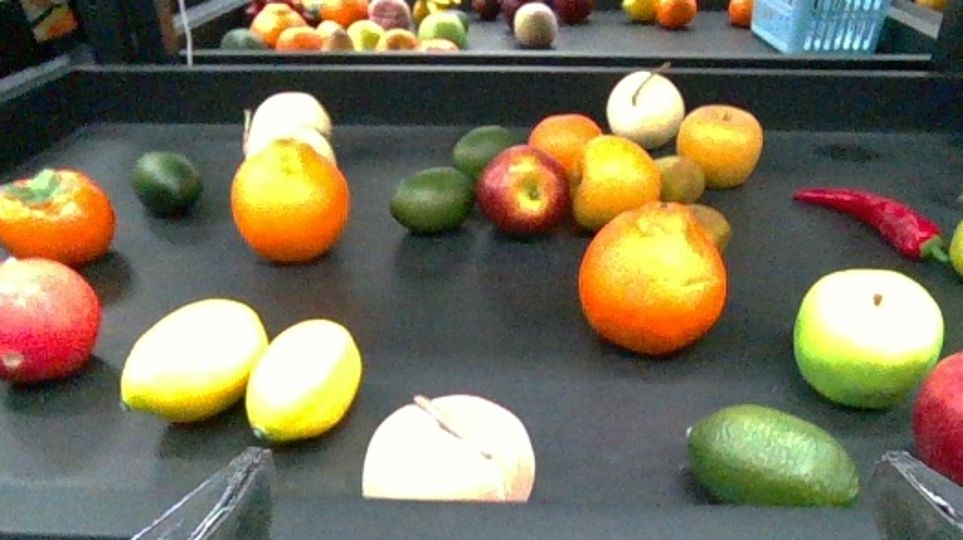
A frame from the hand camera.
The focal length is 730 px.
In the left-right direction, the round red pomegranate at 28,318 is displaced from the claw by 29.4 centimeters to the left.
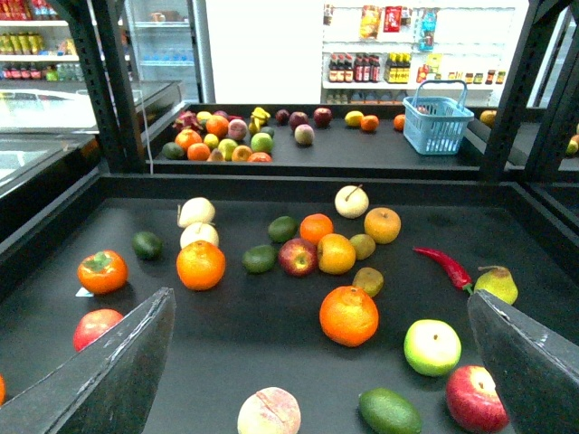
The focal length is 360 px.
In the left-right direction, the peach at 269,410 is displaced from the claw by 3.4 centimeters to the left.
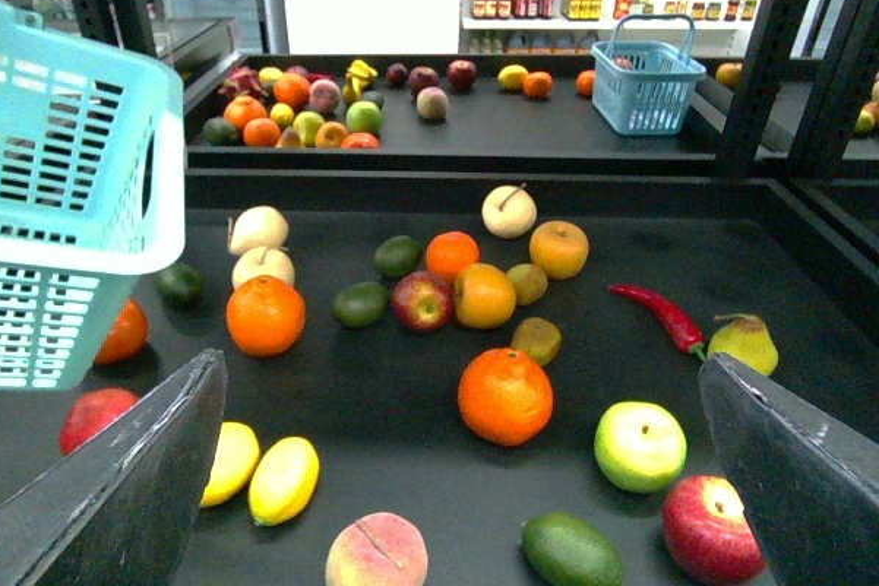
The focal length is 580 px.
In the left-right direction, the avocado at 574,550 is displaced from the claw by 12.1 centimeters to the right.
